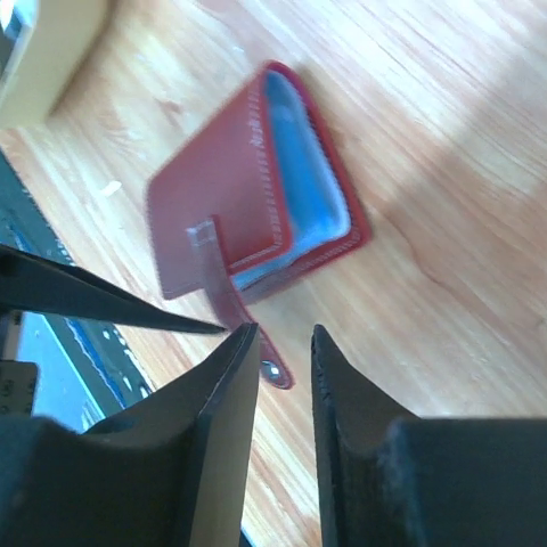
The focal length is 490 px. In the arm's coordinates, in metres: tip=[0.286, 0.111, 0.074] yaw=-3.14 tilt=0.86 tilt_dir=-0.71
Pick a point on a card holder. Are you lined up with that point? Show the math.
Card holder: pixel (250, 199)
Spot straight below the gripper: (388, 281)
Error right in the image ≈ -0.041 m
Error up in the image ≈ 0.031 m
Image right, in the arm's axes = (cos(yaw), sin(yaw)) = (cos(-3.14), sin(-3.14)) = (-1.000, -0.002)
Image up, in the arm's axes = (-sin(yaw), cos(yaw)) = (0.002, -1.000)
Move = error right × image right + error up × image up = -0.041 × (-1.000, -0.002) + 0.031 × (0.002, -1.000) = (0.041, -0.031) m
Goal = tip + move = (0.286, 0.111) + (0.041, -0.031) = (0.327, 0.080) m
Distance to move = √(0.041² + (-0.031)²) = 0.051 m
Lined up (within 0.02 m)? 0.051 ≥ 0.02, so no
